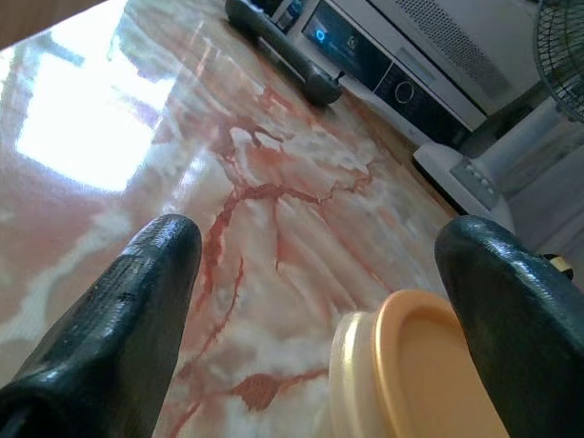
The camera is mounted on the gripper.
The surface at x=123, y=15 — depth?
306 millimetres
Determine whether the surface at x=292, y=304 is positioned at a distance of less than 100 millimetres from the camera.
No
Camera-to-surface at x=281, y=342 range?
180 millimetres
please estimate depth for the surface at x=439, y=329
163 millimetres
Which sits further from the lens, the surface at x=269, y=368 or the surface at x=221, y=407?
The surface at x=269, y=368
Guess how far the surface at x=274, y=406 is from the lens.
154 millimetres
